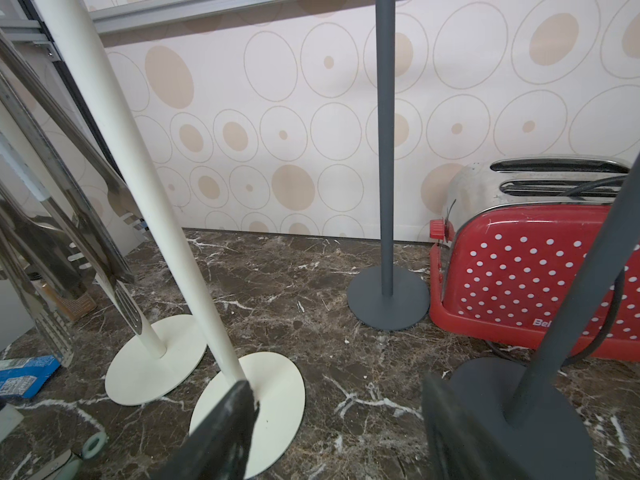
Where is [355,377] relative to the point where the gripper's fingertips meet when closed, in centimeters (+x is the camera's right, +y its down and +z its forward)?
(4.1, 11.9, 25.7)

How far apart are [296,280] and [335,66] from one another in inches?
14.35

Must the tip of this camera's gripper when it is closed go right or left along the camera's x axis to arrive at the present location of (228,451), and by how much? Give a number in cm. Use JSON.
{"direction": "left", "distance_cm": 3.3}

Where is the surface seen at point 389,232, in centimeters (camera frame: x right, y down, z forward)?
(10.1, -1.1, 37.7)

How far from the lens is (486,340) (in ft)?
1.159

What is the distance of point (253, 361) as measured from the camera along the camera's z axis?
39.0 cm

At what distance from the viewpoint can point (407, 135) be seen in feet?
1.615

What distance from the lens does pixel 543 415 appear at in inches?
11.03

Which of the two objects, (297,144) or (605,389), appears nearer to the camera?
(605,389)

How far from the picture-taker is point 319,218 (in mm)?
644

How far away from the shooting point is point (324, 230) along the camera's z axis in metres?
0.659

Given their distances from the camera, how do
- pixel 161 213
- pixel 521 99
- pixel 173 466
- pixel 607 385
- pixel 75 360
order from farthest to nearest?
pixel 75 360, pixel 521 99, pixel 607 385, pixel 161 213, pixel 173 466

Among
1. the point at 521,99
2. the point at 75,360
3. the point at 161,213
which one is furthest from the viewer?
the point at 75,360

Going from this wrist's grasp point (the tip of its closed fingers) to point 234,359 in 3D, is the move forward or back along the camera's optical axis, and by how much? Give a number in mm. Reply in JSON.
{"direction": "forward", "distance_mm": 194}

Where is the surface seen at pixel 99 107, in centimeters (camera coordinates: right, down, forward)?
(-12.2, -6.9, 15.8)

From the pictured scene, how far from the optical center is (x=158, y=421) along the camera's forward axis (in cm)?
34.8

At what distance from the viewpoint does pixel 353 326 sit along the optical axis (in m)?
0.417

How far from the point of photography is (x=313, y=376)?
36.2 cm

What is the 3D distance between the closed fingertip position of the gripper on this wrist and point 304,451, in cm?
26.3

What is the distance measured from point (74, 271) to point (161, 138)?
46.7 centimetres

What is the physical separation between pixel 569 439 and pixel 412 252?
33.0 cm

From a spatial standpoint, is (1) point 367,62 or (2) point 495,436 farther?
(1) point 367,62

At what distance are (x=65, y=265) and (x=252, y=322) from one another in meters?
0.247

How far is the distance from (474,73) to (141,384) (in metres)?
0.657

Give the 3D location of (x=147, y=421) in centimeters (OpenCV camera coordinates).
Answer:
(-21.2, 21.1, 35.0)
